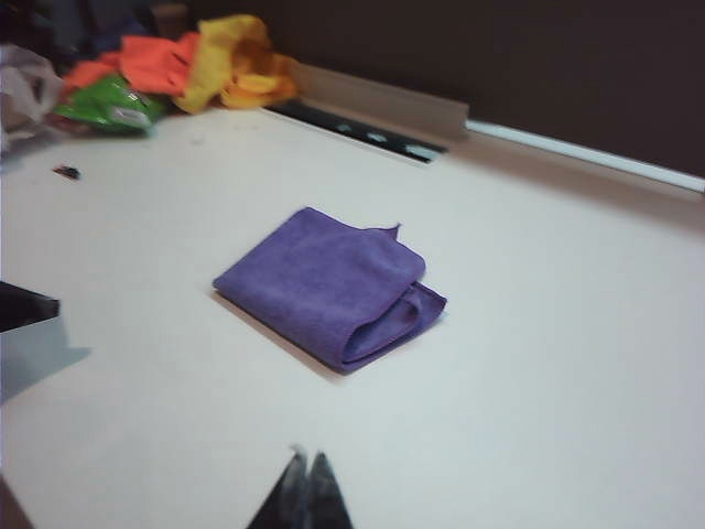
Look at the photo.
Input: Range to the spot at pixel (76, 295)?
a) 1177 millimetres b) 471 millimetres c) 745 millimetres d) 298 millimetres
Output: b
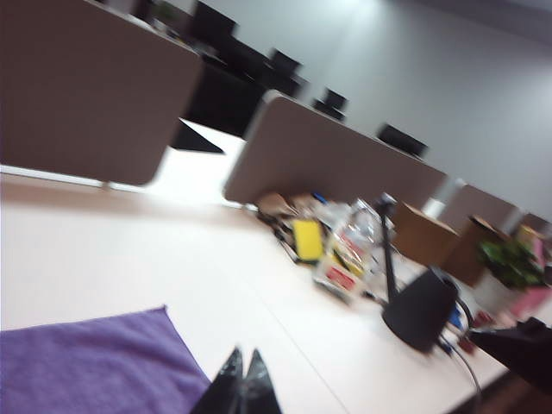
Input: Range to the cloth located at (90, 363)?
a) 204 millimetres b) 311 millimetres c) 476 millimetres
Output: c
